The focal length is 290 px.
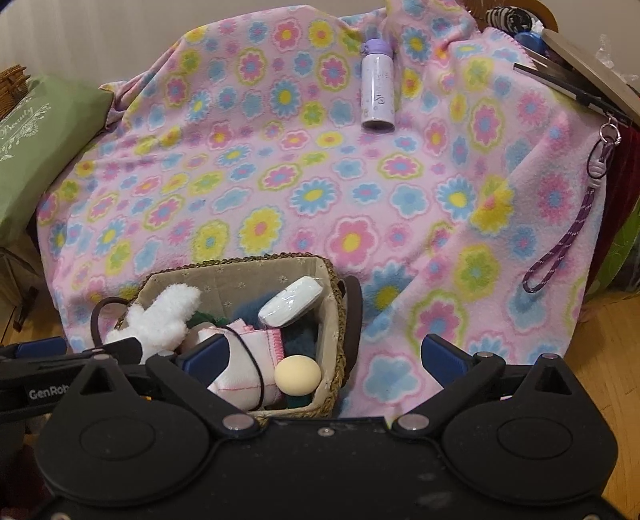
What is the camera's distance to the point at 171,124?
1.784ft

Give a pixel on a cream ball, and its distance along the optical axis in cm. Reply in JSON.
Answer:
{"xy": [298, 376], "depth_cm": 23.3}

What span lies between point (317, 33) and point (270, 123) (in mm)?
213

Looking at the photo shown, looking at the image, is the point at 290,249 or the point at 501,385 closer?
the point at 501,385

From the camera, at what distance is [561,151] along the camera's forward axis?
0.194 metres

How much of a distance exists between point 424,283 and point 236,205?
0.262 meters

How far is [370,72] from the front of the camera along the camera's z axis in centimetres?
47.5

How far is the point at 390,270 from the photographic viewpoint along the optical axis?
313 mm

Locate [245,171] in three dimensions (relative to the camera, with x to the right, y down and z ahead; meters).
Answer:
(-0.137, -0.154, 0.468)

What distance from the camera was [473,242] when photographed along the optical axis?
0.278 metres

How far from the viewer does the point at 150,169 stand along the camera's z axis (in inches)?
20.14

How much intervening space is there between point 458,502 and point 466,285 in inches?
11.17

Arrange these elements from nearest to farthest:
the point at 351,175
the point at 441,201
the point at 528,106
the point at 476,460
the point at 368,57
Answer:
1. the point at 476,460
2. the point at 528,106
3. the point at 441,201
4. the point at 351,175
5. the point at 368,57

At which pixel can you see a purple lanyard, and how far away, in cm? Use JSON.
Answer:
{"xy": [559, 244], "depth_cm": 21.5}

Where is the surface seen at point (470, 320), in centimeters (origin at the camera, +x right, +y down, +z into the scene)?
(15.2, 6.1, 29.3)

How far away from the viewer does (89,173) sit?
0.471 meters

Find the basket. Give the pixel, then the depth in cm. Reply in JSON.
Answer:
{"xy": [331, 303], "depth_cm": 26.7}

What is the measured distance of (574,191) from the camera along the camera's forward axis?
0.196 metres

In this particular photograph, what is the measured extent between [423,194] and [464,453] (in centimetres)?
35.6

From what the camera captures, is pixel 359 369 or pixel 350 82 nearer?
pixel 359 369

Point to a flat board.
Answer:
(584, 72)
